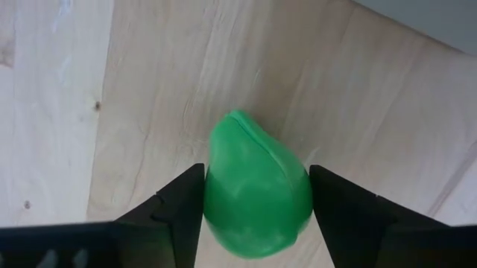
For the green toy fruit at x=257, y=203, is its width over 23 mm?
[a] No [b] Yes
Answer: [b] Yes
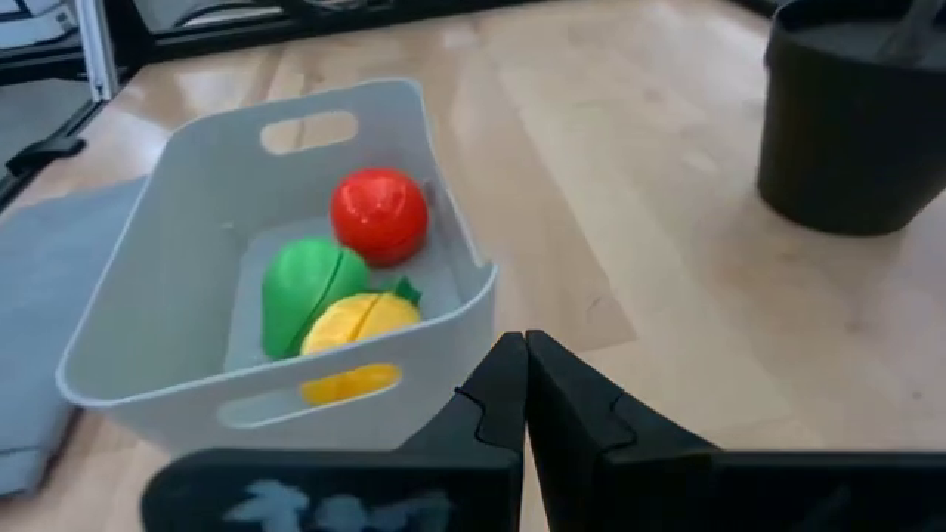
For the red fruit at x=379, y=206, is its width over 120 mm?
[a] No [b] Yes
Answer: [a] No
